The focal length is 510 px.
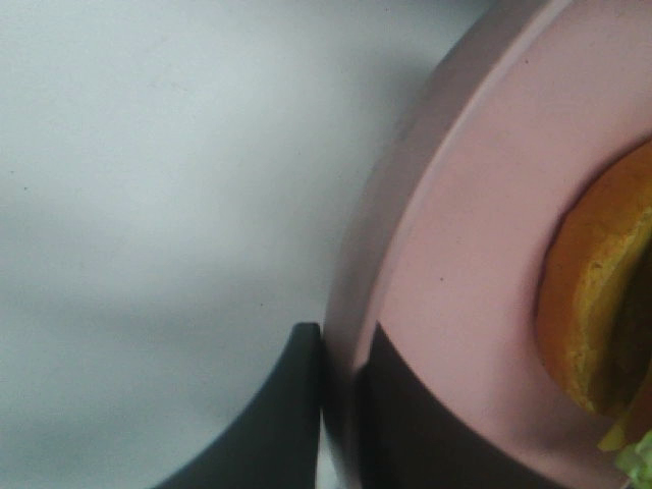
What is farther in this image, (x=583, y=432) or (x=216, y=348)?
(x=216, y=348)

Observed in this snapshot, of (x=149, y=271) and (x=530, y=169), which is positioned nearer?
(x=530, y=169)

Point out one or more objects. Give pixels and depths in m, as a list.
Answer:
- burger [600, 305]: 0.138 m

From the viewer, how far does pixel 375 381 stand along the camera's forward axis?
8.6 cm

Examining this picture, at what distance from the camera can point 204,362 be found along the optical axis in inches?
8.34

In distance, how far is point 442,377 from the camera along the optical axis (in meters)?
0.138

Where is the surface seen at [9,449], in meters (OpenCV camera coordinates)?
(-0.109, 0.077, 0.177)

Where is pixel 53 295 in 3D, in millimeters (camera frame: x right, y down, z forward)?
(-92, 24, 172)

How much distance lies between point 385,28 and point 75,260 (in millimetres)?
158

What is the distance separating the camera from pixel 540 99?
0.120 metres

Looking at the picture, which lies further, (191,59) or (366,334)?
(191,59)

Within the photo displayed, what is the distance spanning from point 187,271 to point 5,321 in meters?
0.061

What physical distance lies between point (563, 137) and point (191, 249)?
0.134 m

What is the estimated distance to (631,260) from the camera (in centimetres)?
13.6

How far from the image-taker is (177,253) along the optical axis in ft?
0.636

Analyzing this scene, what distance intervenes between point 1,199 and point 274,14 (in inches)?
4.48

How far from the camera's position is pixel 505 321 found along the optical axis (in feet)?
0.480

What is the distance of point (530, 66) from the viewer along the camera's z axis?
0.113 meters
